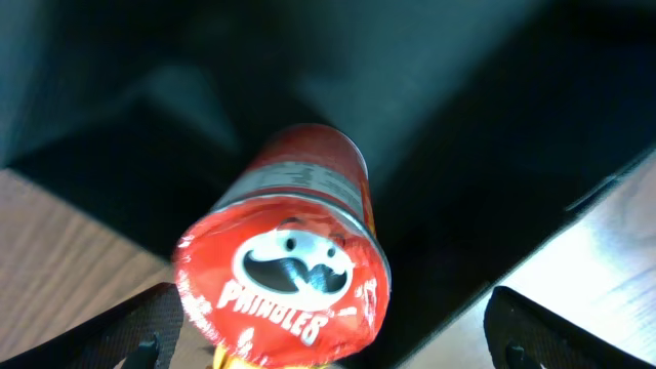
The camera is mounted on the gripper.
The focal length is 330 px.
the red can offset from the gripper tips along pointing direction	1.0 cm
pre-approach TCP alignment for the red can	left: 1.4 cm / up: 0.4 cm
